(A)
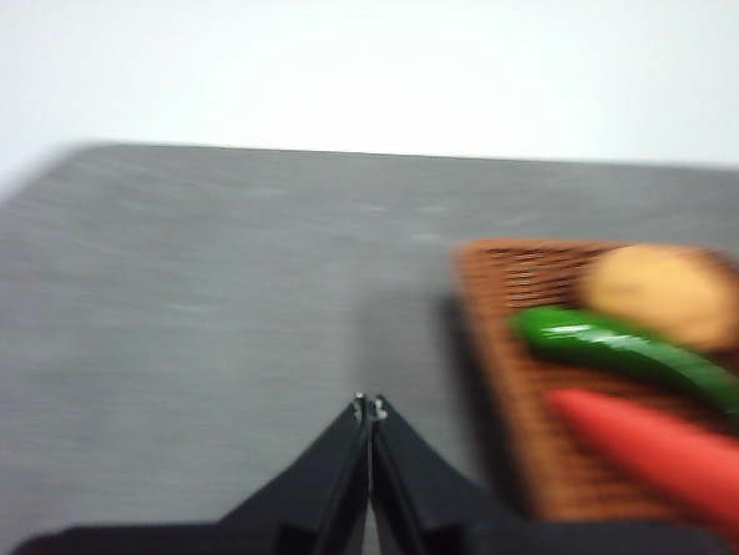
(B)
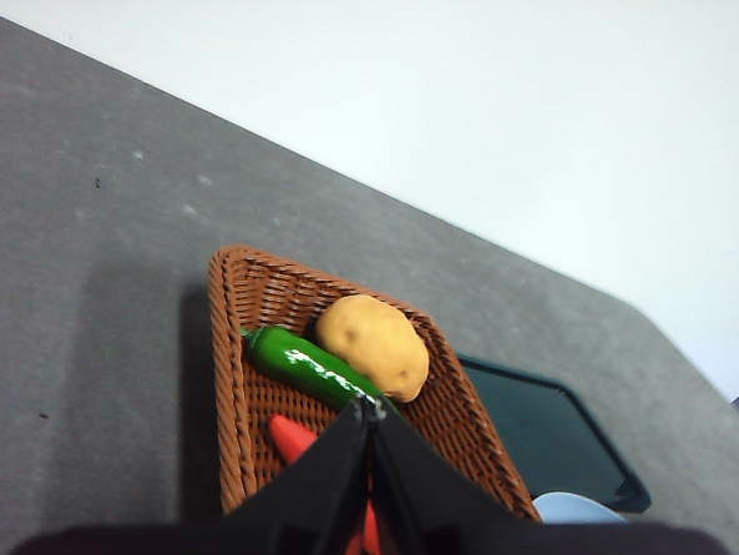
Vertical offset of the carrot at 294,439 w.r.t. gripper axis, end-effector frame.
112 millimetres down
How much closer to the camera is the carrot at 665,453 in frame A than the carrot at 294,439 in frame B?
49 millimetres
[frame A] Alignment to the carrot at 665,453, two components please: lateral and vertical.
139 millimetres to the right, then 89 millimetres down
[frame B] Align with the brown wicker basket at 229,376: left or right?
left
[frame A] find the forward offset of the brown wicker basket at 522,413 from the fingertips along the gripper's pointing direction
111 millimetres
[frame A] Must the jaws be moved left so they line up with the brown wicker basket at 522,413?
no
